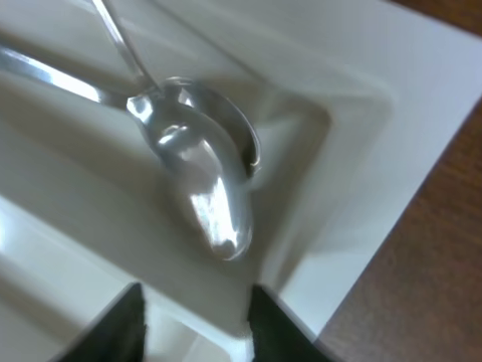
how far is the hand from the silver utensil located at (x=185, y=115) at the finger tips
Reply in plain English. Answer: 8.3cm.
